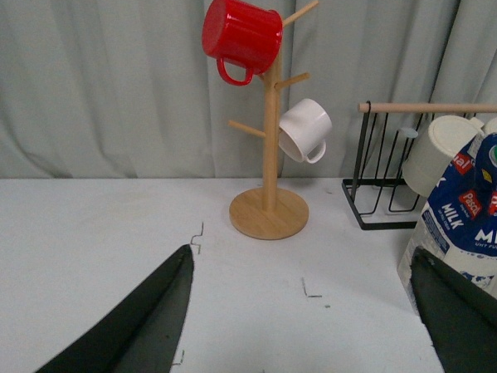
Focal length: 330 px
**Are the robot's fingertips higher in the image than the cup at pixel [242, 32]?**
no

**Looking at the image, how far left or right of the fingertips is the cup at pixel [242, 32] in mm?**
32 to the left

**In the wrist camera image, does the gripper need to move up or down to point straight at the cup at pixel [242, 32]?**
up

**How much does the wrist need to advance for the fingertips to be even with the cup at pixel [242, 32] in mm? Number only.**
294

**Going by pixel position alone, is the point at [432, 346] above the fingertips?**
no

